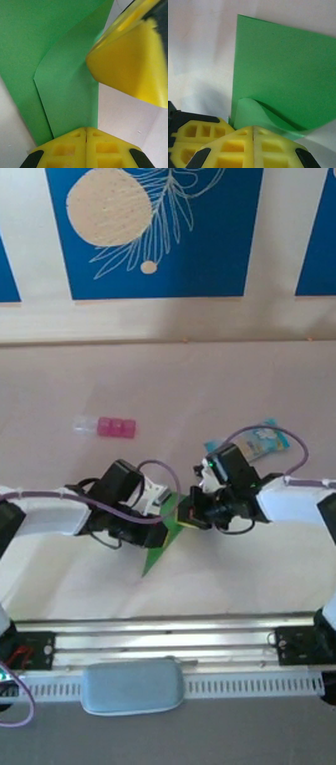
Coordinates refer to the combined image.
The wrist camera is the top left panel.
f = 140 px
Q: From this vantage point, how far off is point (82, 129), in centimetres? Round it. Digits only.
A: 9
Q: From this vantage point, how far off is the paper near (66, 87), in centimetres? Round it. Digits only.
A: 8
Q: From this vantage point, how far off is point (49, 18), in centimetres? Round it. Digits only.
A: 8
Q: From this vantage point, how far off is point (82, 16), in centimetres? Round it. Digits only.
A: 9
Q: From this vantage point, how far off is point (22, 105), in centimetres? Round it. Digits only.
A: 7
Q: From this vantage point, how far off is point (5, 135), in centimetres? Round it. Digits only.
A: 7
